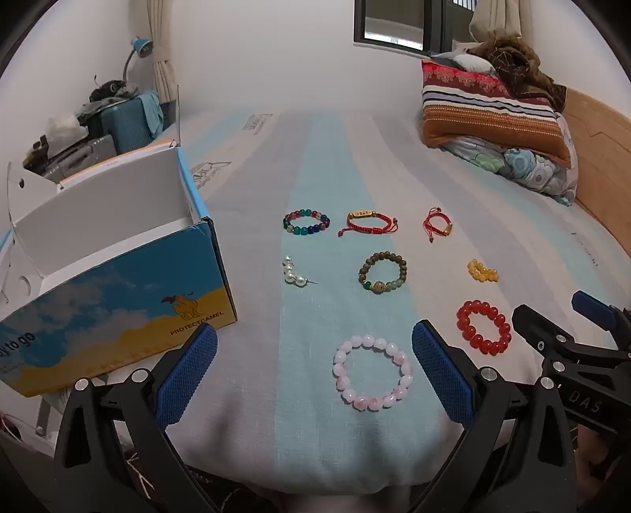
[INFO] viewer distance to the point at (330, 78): 97.0 centimeters
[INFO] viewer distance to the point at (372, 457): 13.3 centimeters
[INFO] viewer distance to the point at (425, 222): 35.5 centimeters
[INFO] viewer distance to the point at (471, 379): 6.2 centimeters
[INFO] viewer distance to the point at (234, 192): 42.3 centimeters
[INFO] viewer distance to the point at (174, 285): 15.7 centimeters
